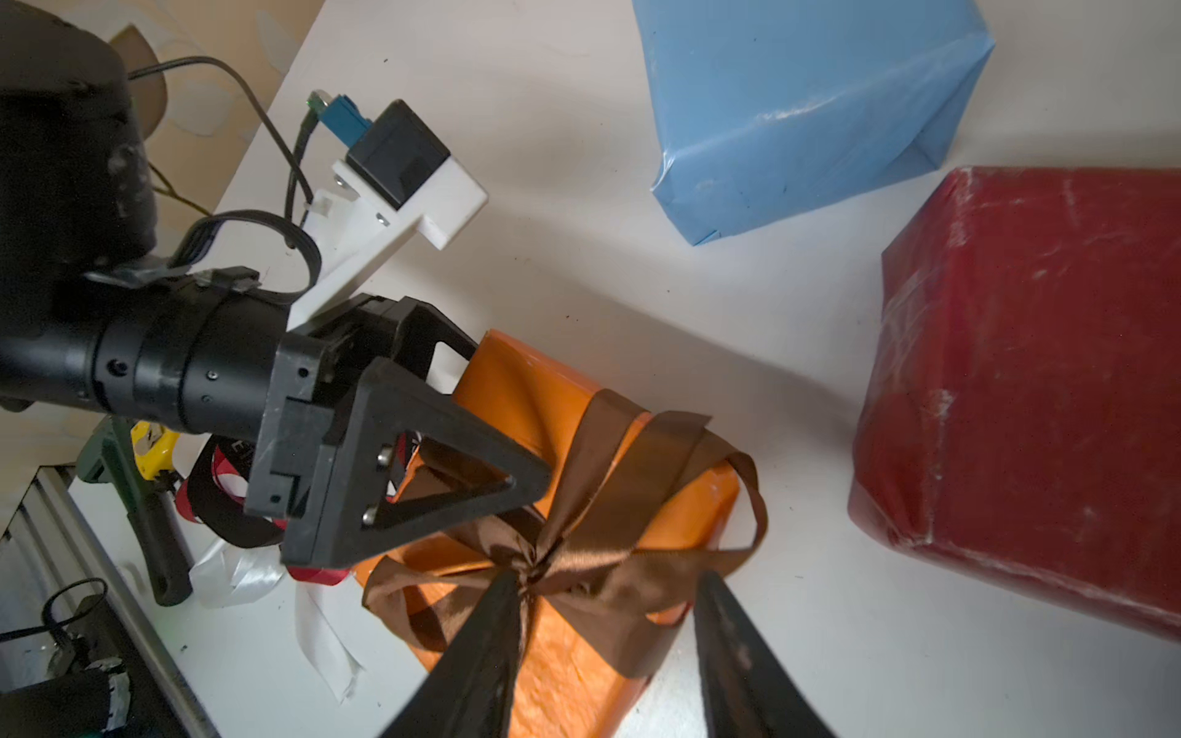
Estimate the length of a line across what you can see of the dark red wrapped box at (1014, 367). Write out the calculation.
True size ≈ 13.4 cm
Edge pixels: (1014, 167), (1014, 590)
Size in the image = 590 - 167 = 423 px
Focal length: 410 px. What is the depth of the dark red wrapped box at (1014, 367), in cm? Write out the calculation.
Depth = focal length · true size / size in the image = 410 · 13.4 / 423 = 13.0 cm
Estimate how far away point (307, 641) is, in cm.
29.3
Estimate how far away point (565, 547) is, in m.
0.161
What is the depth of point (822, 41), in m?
0.182
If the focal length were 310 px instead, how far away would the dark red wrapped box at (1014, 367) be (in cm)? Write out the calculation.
Depth = focal length · true size / size in the image = 310 · 13.4 / 423 = 9.8 cm
